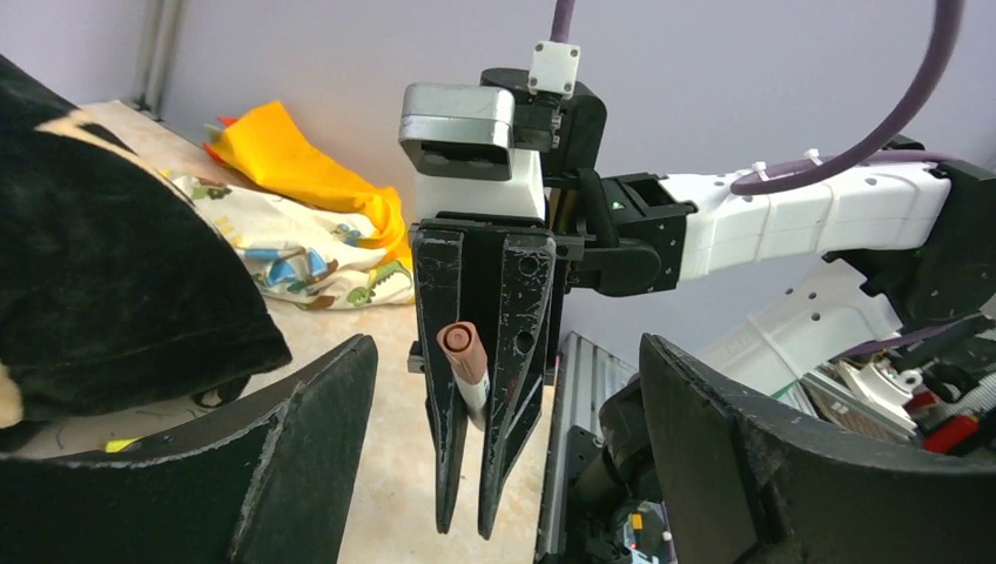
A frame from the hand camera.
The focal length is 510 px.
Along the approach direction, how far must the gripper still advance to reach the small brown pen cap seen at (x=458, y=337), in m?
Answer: 0.008
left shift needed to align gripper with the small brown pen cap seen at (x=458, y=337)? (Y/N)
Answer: Y
